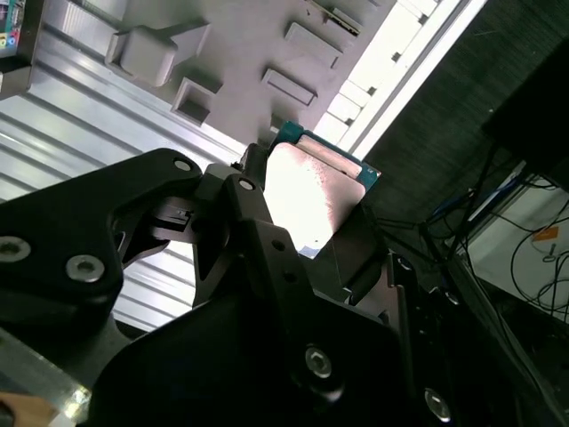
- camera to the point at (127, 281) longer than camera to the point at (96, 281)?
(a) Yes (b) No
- (a)
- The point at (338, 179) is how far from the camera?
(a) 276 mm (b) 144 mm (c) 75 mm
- (b)
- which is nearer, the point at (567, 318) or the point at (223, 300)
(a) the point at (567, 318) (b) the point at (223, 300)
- (b)
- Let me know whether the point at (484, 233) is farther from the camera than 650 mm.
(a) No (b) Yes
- (b)
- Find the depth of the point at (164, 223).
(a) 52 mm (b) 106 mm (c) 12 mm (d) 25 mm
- (b)
